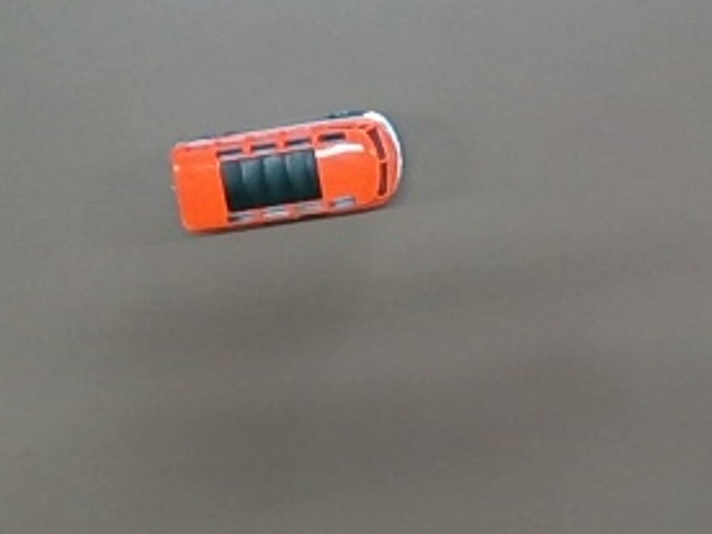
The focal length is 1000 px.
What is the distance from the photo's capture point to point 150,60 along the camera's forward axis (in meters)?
0.56

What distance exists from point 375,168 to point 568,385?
180 millimetres

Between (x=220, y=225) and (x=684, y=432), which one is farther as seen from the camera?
(x=684, y=432)

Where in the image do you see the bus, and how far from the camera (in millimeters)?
(290, 176), 525 millimeters

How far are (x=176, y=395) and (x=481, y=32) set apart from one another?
27.7 centimetres

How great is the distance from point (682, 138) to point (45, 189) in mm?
366

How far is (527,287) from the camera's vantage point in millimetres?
583

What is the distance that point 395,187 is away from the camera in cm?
54.8

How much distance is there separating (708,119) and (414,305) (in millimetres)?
200

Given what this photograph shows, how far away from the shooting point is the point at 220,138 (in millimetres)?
538

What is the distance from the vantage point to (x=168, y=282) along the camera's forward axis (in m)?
0.59

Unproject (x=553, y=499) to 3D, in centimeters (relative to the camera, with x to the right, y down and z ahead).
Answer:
(12.0, 14.1, 61.0)

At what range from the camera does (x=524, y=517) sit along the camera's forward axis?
61.2 cm

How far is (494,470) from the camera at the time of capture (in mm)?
607

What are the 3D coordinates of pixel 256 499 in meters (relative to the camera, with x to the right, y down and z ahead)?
(-0.059, 0.139, 0.615)

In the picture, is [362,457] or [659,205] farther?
[362,457]

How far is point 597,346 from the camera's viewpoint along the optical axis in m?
0.59

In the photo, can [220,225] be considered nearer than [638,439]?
Yes
